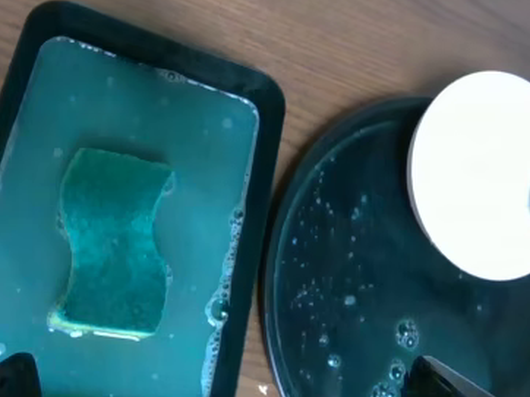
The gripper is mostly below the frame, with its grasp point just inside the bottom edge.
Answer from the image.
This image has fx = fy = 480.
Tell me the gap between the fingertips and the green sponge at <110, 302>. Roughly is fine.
I estimate 22 cm.
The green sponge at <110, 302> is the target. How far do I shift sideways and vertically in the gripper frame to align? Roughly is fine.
Move the gripper 7 cm to the left and 11 cm down.
